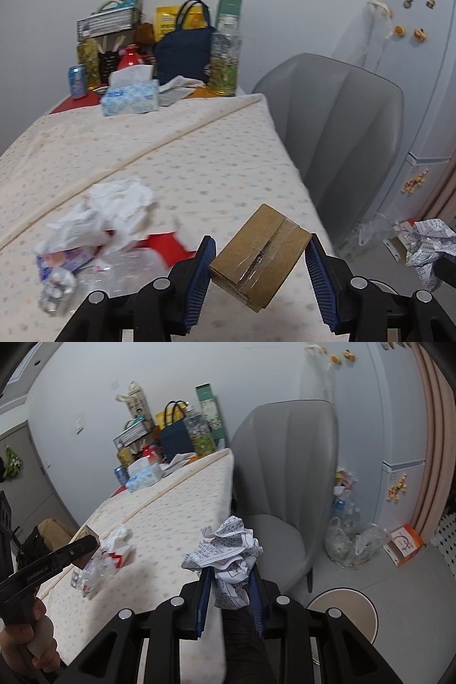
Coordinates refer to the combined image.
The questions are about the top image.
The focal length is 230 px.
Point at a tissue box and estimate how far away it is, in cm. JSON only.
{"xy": [131, 98], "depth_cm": 43.0}
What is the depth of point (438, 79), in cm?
65.8
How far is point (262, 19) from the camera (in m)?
0.853
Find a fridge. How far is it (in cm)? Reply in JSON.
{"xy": [437, 67], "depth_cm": 64.2}
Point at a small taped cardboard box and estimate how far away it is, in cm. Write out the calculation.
Pixel: (259, 256)
Edges: (233, 237), (287, 276)
Size in the image = sqrt((287 - 233)^2 + (276 - 237)^2) = 67 px
Actual size ≈ 3.2 cm
Depth = focal length * actual size / size in the image = 230 * 3.2 / 67 = 11.0 cm
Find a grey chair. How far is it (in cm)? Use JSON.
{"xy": [332, 122], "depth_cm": 64.0}
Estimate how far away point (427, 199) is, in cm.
117.3
